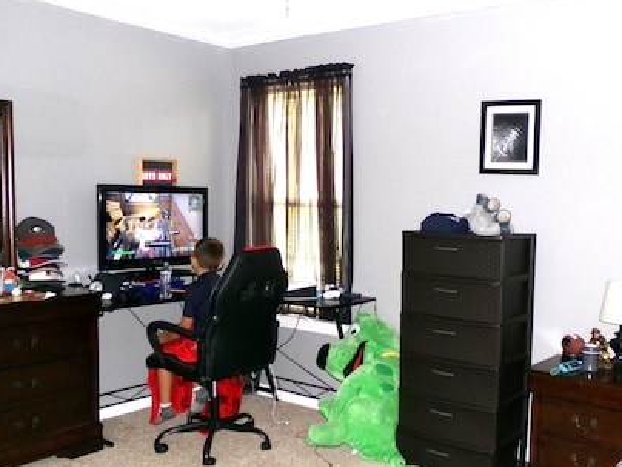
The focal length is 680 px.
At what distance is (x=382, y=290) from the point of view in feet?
14.0

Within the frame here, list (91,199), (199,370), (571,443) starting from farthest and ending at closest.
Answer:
(91,199) > (199,370) > (571,443)

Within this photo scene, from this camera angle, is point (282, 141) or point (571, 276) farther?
point (282, 141)

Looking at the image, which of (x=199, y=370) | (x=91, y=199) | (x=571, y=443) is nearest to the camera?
(x=571, y=443)

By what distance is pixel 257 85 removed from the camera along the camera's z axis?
4.79 metres

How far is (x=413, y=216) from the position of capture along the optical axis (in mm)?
4074

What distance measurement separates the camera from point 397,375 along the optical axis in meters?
3.80

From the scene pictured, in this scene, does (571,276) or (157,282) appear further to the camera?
(157,282)

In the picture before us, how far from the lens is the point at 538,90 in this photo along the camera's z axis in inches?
139

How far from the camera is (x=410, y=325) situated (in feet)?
11.4

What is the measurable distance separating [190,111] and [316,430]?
2379 millimetres

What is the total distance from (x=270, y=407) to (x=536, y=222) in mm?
2137

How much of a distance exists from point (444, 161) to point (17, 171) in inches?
93.9

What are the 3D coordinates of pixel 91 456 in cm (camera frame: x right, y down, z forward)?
(-115, 118, 372)

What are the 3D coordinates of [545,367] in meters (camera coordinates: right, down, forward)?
(1.12, 0.64, 3.18)

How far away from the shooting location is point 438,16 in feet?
12.8

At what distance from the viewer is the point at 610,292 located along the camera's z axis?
9.92ft

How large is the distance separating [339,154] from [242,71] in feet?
3.68

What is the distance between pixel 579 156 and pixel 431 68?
104 centimetres

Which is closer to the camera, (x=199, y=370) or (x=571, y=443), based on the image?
(x=571, y=443)

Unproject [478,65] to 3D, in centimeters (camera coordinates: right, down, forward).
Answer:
(93, -94, 375)

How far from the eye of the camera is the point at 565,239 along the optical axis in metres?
3.45

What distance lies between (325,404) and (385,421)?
1.52 feet
